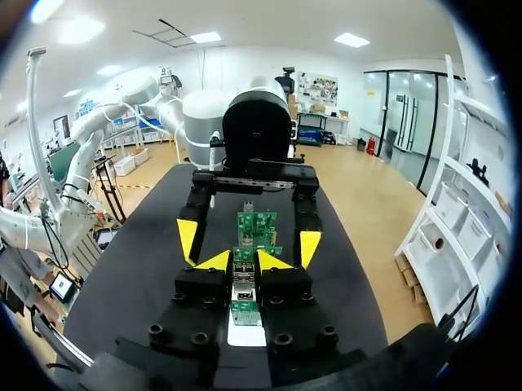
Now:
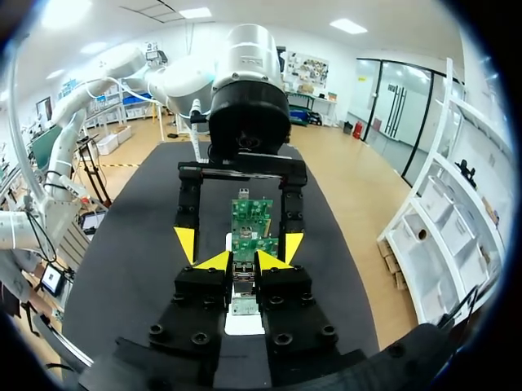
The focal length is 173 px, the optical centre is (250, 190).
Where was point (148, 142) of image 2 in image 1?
[164, 164]
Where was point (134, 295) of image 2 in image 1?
[140, 301]
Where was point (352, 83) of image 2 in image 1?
[362, 98]
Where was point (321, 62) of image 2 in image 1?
[330, 80]
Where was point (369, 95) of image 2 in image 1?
[379, 109]
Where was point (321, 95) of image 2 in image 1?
[333, 114]
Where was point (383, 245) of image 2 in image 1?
[401, 260]
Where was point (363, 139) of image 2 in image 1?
[377, 155]
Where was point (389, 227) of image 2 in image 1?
[406, 241]
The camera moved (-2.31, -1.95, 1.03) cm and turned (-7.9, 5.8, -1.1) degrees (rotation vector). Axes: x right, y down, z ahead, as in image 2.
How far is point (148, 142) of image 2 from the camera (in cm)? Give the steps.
Match in image 1: (164, 164)
Lens distortion: too large to triangulate
Depth by eye ≈ 255.4 cm
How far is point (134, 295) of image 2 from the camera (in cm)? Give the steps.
Match in image 1: (140, 301)
Lens distortion: too large to triangulate
Depth by eye ≈ 23.5 cm
